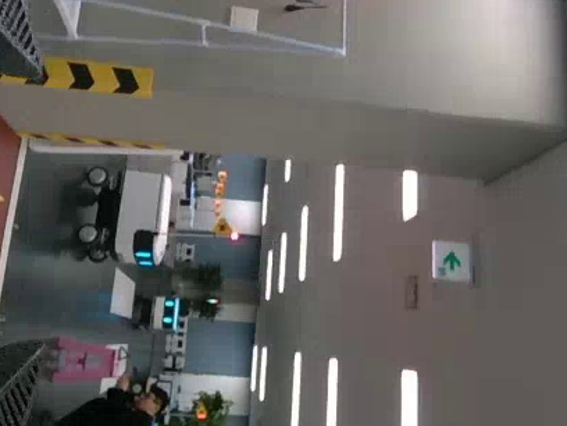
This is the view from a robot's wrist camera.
**Camera-to-spot at (388,152) range, in feet? Just the number.**
9.6

**If I drew a straight line from the spot at (466,109) to the spot at (388,152), how long would it be, in feet? Just the number.**
1.8

**Please verify whether the lens is less than 20 feet from the spot at (466,109). Write 1 for yes and 0 for no.**
1

**Which lies at the greater depth: the spot at (514,404) or the spot at (277,170)?**
spot at (277,170)

**please estimate depth for the spot at (293,27)
[feet] Just the number.**
8.0

